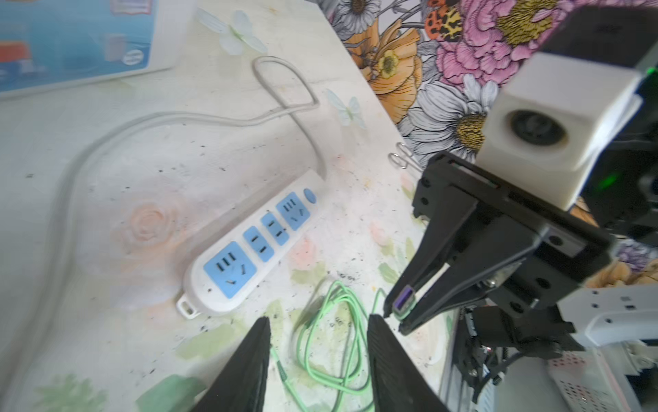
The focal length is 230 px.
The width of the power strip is 5.1 centimetres.
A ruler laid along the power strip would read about 19.9 centimetres.
